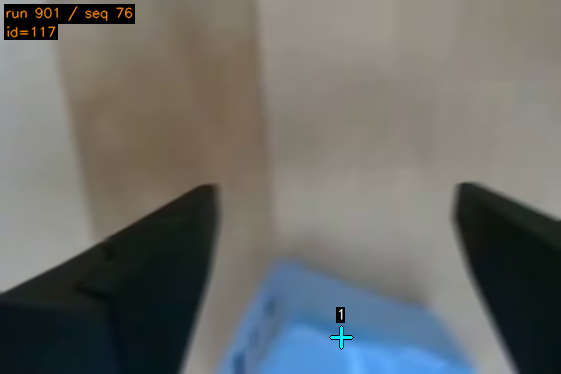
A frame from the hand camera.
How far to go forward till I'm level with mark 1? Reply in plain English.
To be level with mark 1, the gripper must still advance 0.9 cm.
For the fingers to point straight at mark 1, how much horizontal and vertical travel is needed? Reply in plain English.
To center mark 1 on the tool axis, the gripper moves 0.3 cm right and 5.2 cm down.
